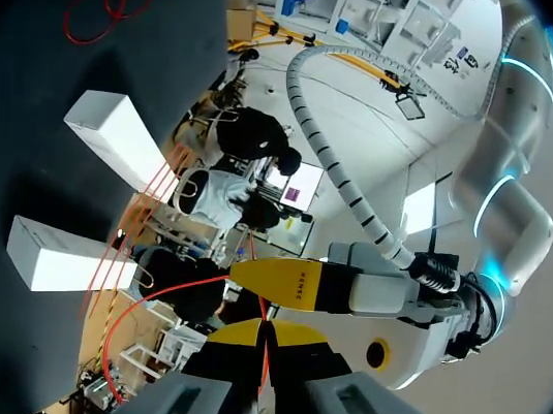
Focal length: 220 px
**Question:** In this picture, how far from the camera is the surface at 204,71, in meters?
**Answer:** It's roughly 0.506 m from the lens.

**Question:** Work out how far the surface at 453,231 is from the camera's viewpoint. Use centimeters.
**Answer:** Maybe 151.2 cm.

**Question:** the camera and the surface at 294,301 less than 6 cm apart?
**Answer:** No.

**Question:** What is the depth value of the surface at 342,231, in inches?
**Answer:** The surface at 342,231 sits about 179.4 in away.

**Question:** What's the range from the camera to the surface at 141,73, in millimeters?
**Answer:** That's 300 mm.

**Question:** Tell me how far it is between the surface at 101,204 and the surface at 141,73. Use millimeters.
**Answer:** About 279 mm, straight-line.

